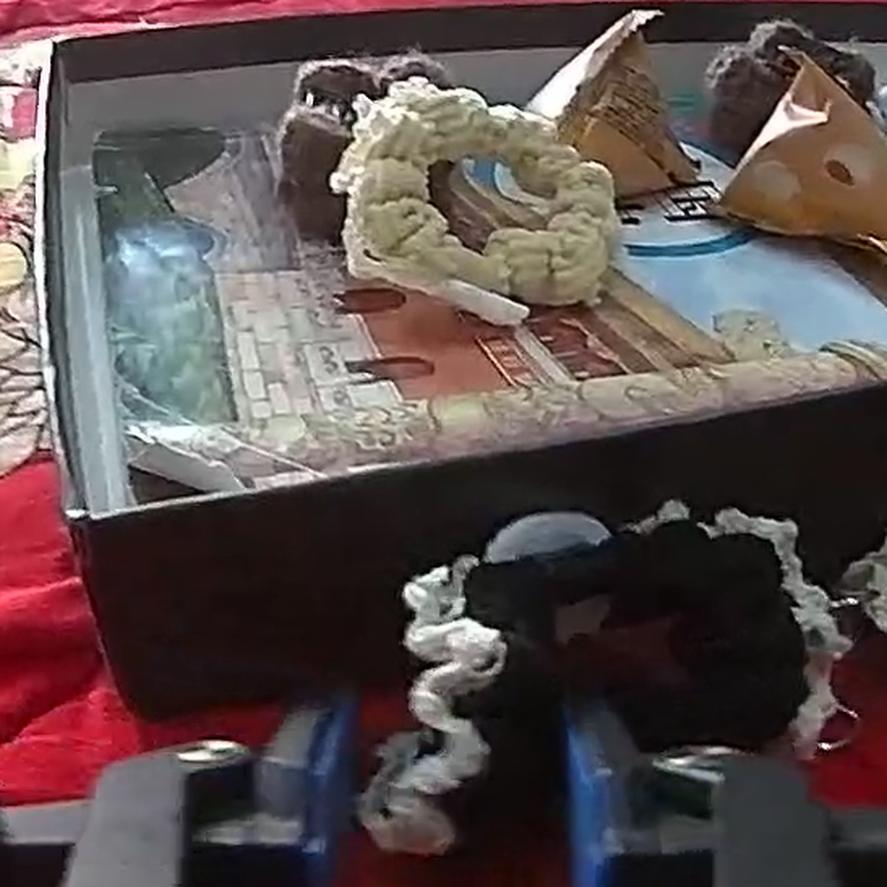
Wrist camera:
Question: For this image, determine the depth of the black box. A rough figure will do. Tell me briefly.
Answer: Depth: 17 centimeters.

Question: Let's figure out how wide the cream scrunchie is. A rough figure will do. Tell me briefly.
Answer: Looks like 6 centimeters.

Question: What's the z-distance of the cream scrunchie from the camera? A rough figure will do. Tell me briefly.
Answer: I'd say 25 centimeters.

